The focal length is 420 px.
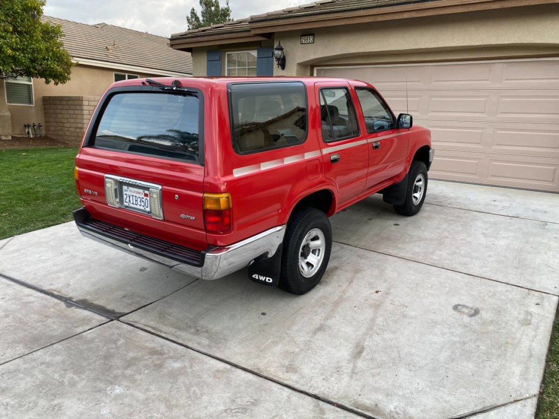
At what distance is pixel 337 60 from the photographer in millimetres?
9461

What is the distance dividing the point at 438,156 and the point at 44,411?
27.1ft

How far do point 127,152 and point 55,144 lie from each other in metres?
13.0

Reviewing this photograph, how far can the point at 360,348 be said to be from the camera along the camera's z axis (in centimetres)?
305

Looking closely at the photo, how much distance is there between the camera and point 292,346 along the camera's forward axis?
3.08 m

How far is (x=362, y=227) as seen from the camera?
5711 mm

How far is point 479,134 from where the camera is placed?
27.1ft

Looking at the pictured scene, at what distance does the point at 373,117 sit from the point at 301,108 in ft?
4.95

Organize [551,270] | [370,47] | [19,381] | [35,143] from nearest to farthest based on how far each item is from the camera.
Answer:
[19,381], [551,270], [370,47], [35,143]

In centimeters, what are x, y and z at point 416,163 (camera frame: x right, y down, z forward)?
(193, -64, 596)

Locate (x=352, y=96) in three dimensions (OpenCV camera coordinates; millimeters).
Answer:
(773, -1202, 4488)

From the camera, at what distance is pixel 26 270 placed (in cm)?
427

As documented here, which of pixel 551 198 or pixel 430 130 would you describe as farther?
pixel 430 130

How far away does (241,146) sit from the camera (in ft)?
9.93

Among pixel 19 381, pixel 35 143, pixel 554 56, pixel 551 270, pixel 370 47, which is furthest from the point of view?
pixel 35 143

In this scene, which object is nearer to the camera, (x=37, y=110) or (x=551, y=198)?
(x=551, y=198)

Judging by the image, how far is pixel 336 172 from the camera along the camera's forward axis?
13.1 ft

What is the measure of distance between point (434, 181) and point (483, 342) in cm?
610

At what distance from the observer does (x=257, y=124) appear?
3189 millimetres

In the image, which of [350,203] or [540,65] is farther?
[540,65]

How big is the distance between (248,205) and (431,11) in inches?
254

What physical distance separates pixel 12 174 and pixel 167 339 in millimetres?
7287

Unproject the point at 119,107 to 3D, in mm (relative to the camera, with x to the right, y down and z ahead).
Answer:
(-1333, -852, 3521)
